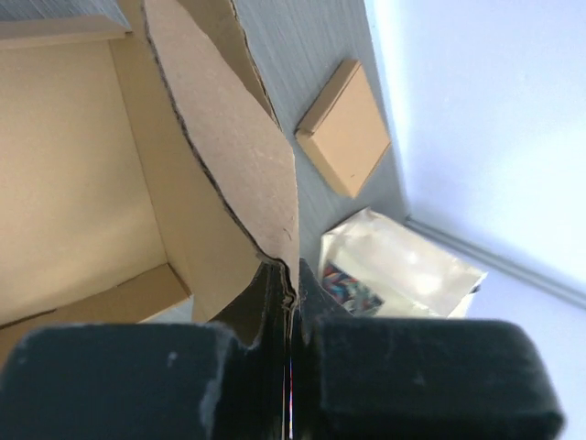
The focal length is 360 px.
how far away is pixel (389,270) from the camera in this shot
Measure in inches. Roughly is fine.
around 25 in
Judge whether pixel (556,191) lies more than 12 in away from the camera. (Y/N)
Y
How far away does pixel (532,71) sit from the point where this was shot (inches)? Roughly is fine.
around 19 in
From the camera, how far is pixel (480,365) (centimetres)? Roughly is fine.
around 3 cm
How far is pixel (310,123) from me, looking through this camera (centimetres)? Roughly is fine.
around 51 cm
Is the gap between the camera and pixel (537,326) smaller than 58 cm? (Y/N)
N
